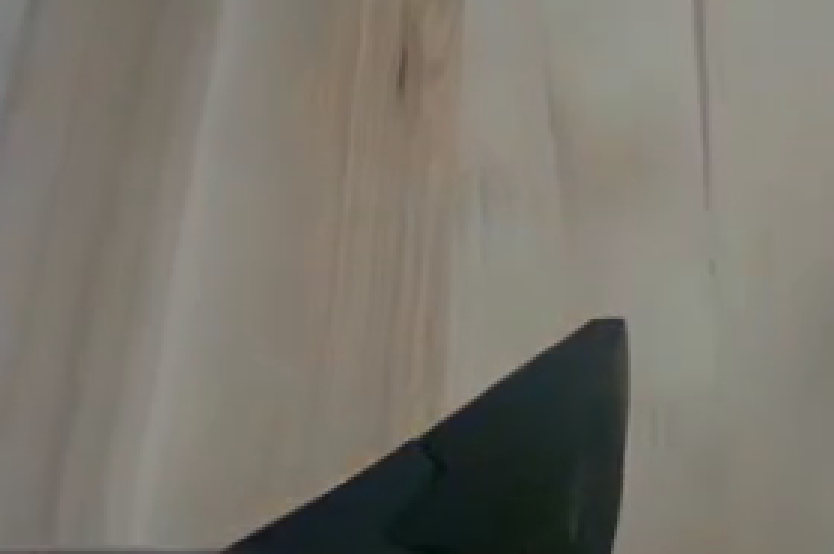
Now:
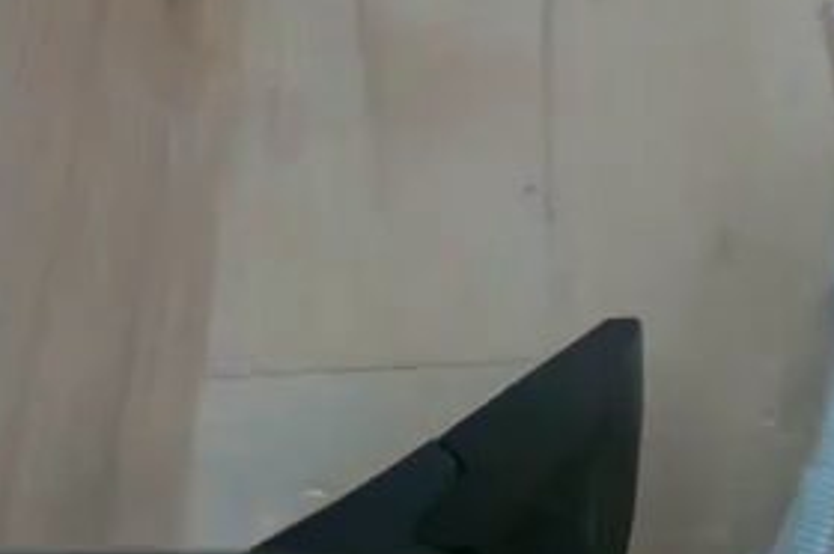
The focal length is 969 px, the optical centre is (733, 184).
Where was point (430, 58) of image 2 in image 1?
[609, 146]
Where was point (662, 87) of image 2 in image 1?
[800, 170]
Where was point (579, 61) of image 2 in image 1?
[730, 148]
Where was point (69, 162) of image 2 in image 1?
[330, 234]
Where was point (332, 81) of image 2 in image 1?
[531, 167]
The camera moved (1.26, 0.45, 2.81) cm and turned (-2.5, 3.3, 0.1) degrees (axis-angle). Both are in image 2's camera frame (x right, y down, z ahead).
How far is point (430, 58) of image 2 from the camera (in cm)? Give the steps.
Same point in image 1: (609, 146)
Lens distortion: small
With the camera's turn undone = (609, 146) rotated by (2.5, -3.3, -0.1) degrees = (551, 103)
Shift in x = 551 − 430 = 121 px
Pixels from centre = 551 − 733 = -182 px
Depth = (focal length × move right − pixels from centre × move ahead) ÷ shift = (969 × 1.26 − (-182) × 2.81) ÷ 121 = (1220.94 − (-511.42)) ÷ 121 = 1732.36 ÷ 121 = 14.3 cm
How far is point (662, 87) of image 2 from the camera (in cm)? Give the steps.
Same point in image 1: (800, 170)
Lens distortion: small
With the camera's turn undone = (800, 170) rotated by (2.5, -3.3, -0.1) degrees = (744, 128)
Shift in x = 744 − 662 = 82 px
Pixels from centre = 744 − 733 = 11 px
Depth = (focal length × move right − pixels from centre × move ahead) ÷ shift = (969 × 1.26 − 11 × 2.81) ÷ 82 = (1220.94 − 30.91) ÷ 82 = 1190.03 ÷ 82 = 14.5 cm
